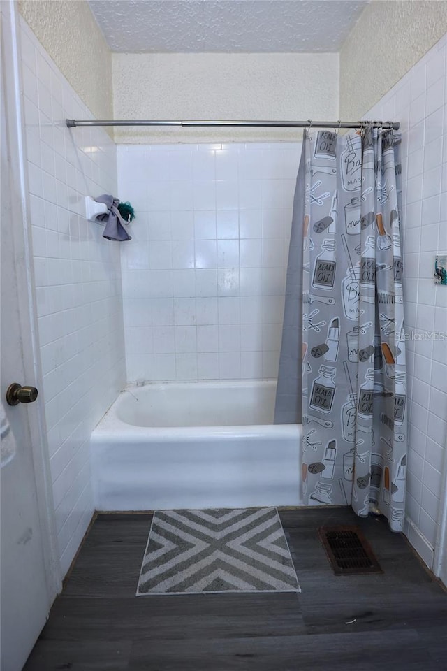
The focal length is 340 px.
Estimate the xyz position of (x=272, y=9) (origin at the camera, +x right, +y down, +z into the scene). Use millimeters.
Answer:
(262, -1759, 1812)

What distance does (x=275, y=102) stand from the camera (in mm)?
2238

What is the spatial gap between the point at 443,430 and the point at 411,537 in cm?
58

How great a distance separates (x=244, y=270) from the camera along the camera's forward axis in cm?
235

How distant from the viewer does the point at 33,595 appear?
110cm

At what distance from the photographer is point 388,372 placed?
155cm

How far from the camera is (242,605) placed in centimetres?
125

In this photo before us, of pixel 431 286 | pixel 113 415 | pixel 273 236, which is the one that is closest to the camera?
pixel 431 286

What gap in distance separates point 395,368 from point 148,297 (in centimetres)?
162

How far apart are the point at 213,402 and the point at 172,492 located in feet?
2.50

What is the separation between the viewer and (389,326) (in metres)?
1.52

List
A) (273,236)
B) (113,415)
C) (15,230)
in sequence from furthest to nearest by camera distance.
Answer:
(273,236)
(113,415)
(15,230)

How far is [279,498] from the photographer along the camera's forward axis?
1756 mm

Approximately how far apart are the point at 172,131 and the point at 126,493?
7.37 feet

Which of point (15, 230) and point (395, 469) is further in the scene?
point (395, 469)

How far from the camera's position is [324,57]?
2.21m

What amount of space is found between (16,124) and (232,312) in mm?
1615

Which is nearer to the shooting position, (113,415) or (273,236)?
(113,415)

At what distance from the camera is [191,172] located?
2.27 metres

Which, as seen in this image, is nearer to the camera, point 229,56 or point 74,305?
point 74,305

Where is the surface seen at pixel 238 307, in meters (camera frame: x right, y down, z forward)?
(0.11, -0.20, 2.39)

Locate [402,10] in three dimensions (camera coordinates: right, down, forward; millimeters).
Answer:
(791, -1432, 1480)

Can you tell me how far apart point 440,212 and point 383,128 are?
514 mm
